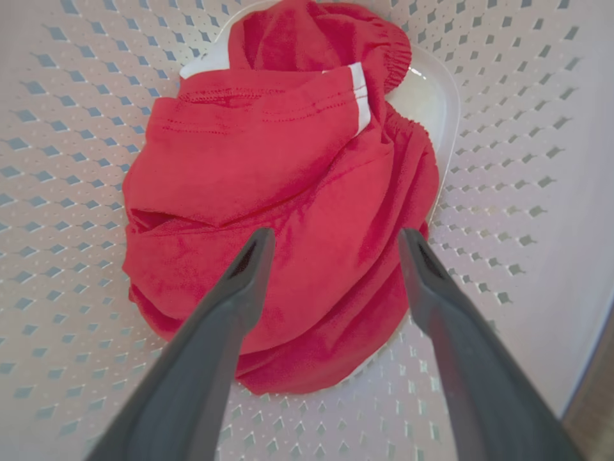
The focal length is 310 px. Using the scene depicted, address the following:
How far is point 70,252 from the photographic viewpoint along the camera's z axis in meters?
0.173

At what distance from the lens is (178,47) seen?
0.189 meters

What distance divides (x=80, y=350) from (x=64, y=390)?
0.87 inches

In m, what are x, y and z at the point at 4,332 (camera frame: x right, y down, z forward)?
(-0.134, 0.045, 0.141)

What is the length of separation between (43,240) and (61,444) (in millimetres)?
94

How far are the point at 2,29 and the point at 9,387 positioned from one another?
0.147 meters

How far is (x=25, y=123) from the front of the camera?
138 mm

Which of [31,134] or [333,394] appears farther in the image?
[333,394]

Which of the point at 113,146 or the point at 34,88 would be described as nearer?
the point at 34,88

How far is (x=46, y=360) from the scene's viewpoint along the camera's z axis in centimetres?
15.5

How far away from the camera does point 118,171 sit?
19.0 cm

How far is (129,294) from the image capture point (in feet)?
0.665

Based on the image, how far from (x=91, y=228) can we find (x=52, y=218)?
2.3cm

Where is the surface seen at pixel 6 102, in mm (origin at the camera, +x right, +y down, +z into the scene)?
(-124, -53, 128)

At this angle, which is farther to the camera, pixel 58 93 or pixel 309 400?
pixel 309 400

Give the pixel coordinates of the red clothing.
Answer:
[275, 179]

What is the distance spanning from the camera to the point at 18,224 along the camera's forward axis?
147 mm

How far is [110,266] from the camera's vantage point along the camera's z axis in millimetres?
198

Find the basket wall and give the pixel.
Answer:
(524,159)
